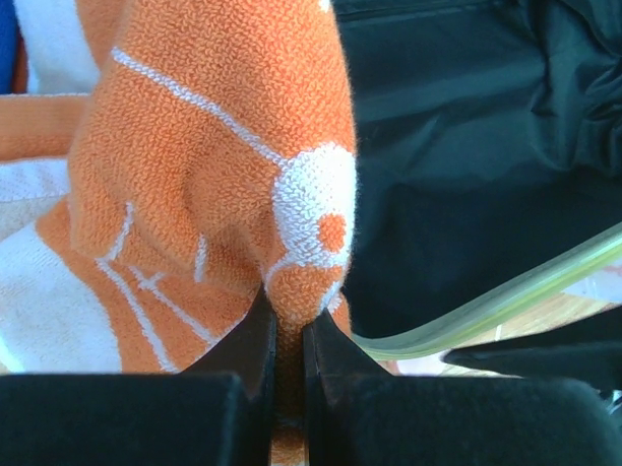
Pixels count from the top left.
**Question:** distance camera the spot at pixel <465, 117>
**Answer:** 350 millimetres

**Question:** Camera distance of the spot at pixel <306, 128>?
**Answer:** 104 millimetres

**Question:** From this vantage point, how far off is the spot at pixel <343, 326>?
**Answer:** 125 millimetres

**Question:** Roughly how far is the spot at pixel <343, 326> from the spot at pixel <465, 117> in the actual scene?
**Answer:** 279 millimetres

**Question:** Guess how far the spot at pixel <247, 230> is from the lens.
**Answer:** 115 millimetres

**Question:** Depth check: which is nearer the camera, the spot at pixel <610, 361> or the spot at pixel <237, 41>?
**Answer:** the spot at pixel <237, 41>

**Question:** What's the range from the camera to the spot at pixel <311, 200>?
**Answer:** 108 millimetres

